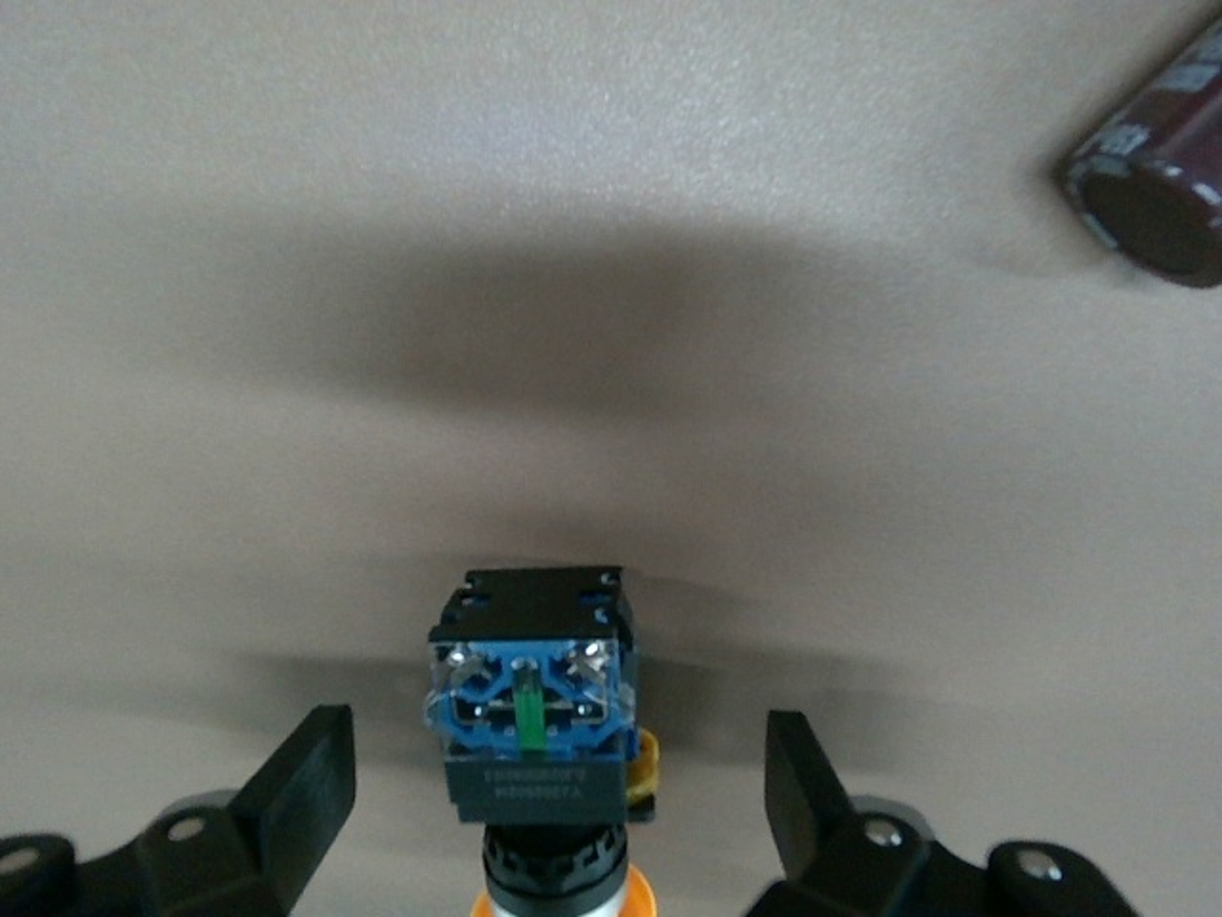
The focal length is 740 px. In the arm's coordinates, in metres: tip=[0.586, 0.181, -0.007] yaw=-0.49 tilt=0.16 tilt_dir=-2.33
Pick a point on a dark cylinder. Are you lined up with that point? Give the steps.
Dark cylinder: pixel (1142, 182)
Spot straight below the gripper: (567, 730)
Gap right in the image ≈ 0.088 m
Gap up in the image ≈ 0.111 m
Image right, in the arm's axes = (cos(yaw), sin(yaw)) = (cos(-0.49), sin(-0.49)) = (0.882, -0.471)
Image up, in the arm's axes = (-sin(yaw), cos(yaw)) = (0.471, 0.882)
Move = gap right × image right + gap up × image up = 0.088 × (0.882, -0.471) + 0.111 × (0.471, 0.882) = (0.130, 0.056) m
Target = tip + move = (0.586, 0.181) + (0.130, 0.056) = (0.716, 0.237) m
Length of the move = √(0.130² + 0.056²) = 0.142 m
Lined up (within 0.02 m)? 0.142 ≥ 0.02, so no
